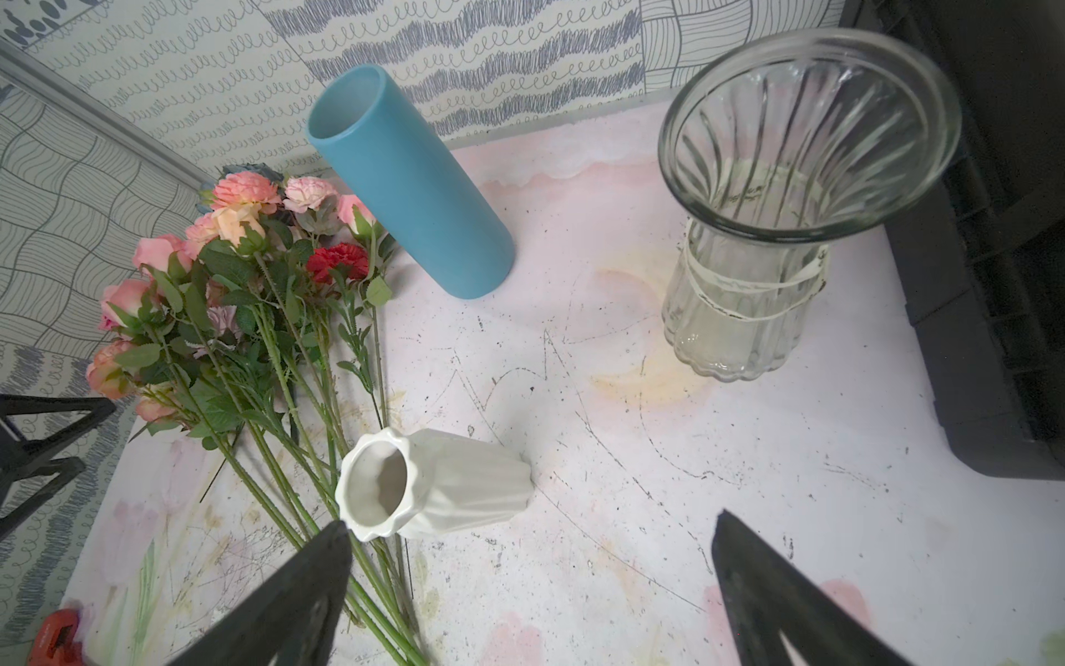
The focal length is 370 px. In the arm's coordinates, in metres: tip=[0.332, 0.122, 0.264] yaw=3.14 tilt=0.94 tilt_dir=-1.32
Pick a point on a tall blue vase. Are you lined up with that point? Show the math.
Tall blue vase: at (371, 135)
Where the gripper would land if it went straight down: (626, 522)
Gap right in the picture ≈ -0.126 m
Gap up in the picture ≈ 0.223 m
Picture right, in the arm's axes = (cos(yaw), sin(yaw)) = (cos(3.14), sin(3.14)) = (-1.000, 0.002)
Picture up, in the arm's axes = (-sin(yaw), cos(yaw)) = (-0.002, -1.000)
Move = gap right × picture right + gap up × picture up = -0.126 × (-1.000, 0.002) + 0.223 × (-0.002, -1.000) = (0.126, -0.223) m
New position = tip + move = (0.332, 0.122) + (0.126, -0.223) = (0.458, -0.101) m
Distance to move = √(0.126² + (-0.223)²) = 0.256 m
Lined up (within 0.02 m)? 0.256 ≥ 0.02, so no
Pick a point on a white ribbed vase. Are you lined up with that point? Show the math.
White ribbed vase: at (427, 484)
Where the gripper would land if it went straight down: (626, 522)
Gap right in the picture ≈ -0.083 m
Gap up in the picture ≈ 0.018 m
Picture right, in the arm's axes = (cos(yaw), sin(yaw)) = (cos(3.14), sin(3.14)) = (-1.000, 0.002)
Picture up, in the arm's axes = (-sin(yaw), cos(yaw)) = (-0.002, -1.000)
Move = gap right × picture right + gap up × picture up = -0.083 × (-1.000, 0.002) + 0.018 × (-0.002, -1.000) = (0.083, -0.018) m
New position = tip + move = (0.332, 0.122) + (0.083, -0.018) = (0.415, 0.104) m
Distance to move = √(0.083² + (-0.018)²) = 0.085 m
Lined up (within 0.02 m)? 0.085 ≥ 0.02, so no
